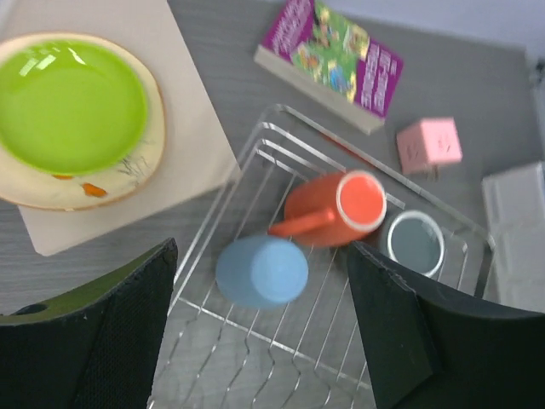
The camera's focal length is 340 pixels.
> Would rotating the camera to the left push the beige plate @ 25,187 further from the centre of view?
no
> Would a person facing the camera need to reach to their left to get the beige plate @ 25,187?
no
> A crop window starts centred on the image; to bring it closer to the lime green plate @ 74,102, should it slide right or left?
left
